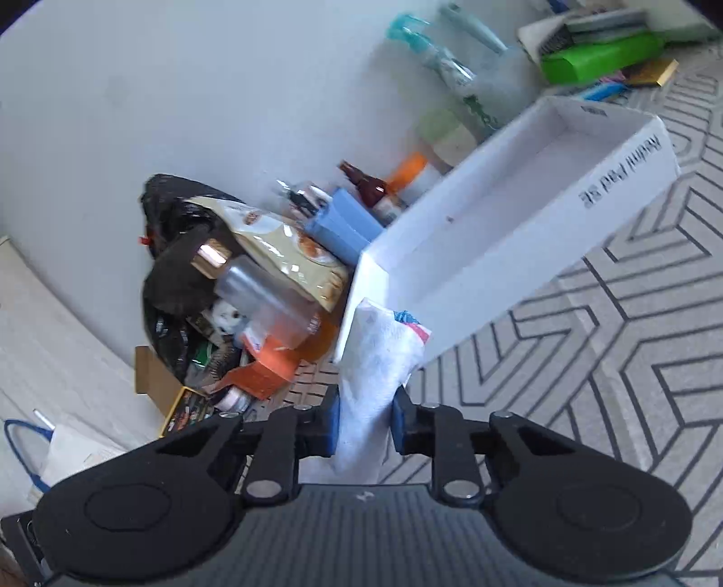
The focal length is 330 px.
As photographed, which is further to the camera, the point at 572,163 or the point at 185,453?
the point at 572,163

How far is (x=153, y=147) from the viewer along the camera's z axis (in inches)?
19.09

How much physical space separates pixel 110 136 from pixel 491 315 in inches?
29.35

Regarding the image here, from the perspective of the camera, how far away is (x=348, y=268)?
0.428 m

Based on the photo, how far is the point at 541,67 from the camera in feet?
0.841

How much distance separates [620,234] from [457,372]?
0.426 feet

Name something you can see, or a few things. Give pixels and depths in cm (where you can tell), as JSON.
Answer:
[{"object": "white box", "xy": [520, 203], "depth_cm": 25.1}, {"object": "white bag", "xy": [379, 357]}]

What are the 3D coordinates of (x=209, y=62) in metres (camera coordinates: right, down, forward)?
(-0.243, -0.396, 0.384)

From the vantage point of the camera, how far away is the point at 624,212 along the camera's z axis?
0.464 feet

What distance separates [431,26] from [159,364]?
69.1cm

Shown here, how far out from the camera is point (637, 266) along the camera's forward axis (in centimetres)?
12.7

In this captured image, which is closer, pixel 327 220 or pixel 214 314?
pixel 327 220

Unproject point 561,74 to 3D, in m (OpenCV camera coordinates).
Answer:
(0.200, -0.240, 0.233)

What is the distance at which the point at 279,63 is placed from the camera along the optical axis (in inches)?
15.07

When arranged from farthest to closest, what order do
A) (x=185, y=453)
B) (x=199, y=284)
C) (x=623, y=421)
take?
(x=199, y=284), (x=623, y=421), (x=185, y=453)

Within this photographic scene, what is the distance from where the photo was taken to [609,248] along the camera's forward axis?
0.150 metres

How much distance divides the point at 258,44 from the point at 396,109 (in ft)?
0.770

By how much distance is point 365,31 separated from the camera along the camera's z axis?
1.117 ft
